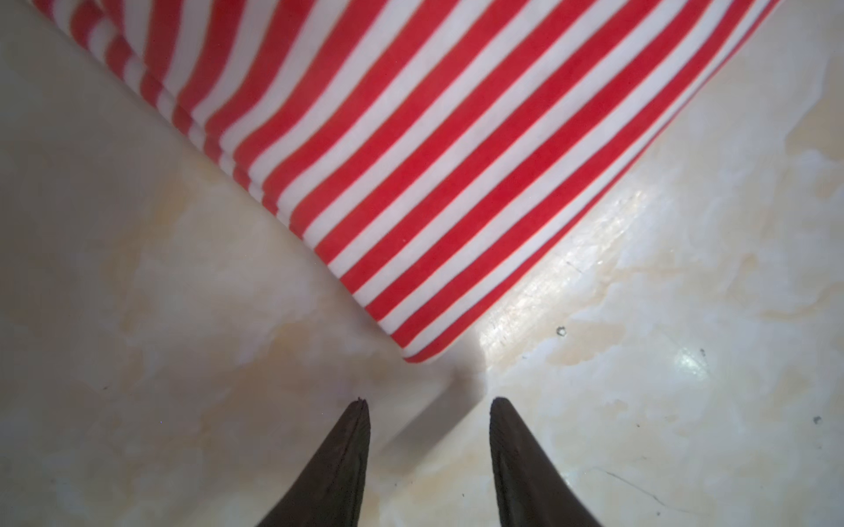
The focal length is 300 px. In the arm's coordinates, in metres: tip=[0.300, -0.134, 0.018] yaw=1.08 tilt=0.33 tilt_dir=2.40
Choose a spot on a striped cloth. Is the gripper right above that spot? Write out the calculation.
Striped cloth: pixel (429, 130)
Where the gripper would land: (421, 406)
Gap right in the picture ≈ 0.001 m
Gap up in the picture ≈ 0.083 m
Picture right, in the arm's axes = (cos(yaw), sin(yaw)) = (cos(1.08), sin(1.08)) = (0.471, 0.882)
Picture up, in the arm's axes = (-sin(yaw), cos(yaw)) = (-0.882, 0.471)
Move = gap right × picture right + gap up × picture up = 0.001 × (0.471, 0.882) + 0.083 × (-0.882, 0.471) = (-0.073, 0.040) m
Goal = tip + move = (0.300, -0.134) + (-0.073, 0.040) = (0.227, -0.094) m
Distance to move = √((-0.073)² + 0.040²) = 0.083 m
Lined up (within 0.02 m)? 0.083 ≥ 0.02, so no
